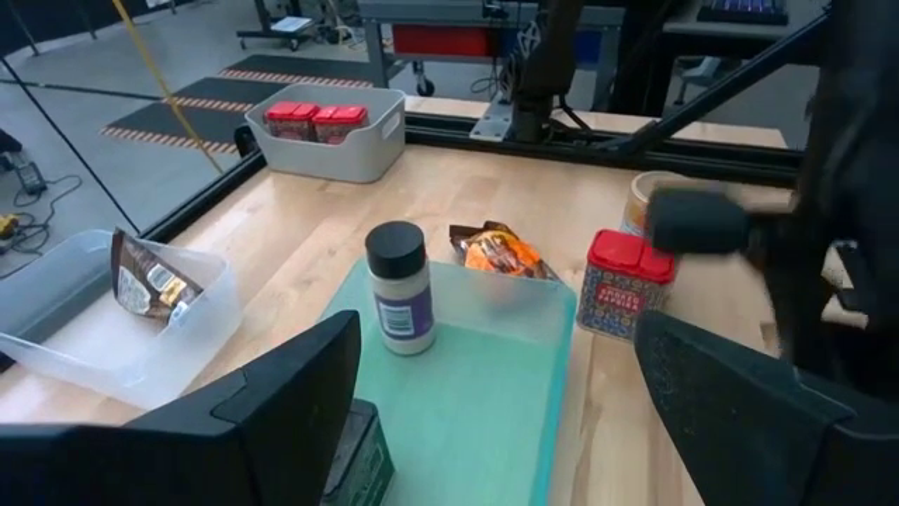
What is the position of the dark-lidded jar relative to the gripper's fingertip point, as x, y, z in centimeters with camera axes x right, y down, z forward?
(-4.9, 0.3, 23.3)
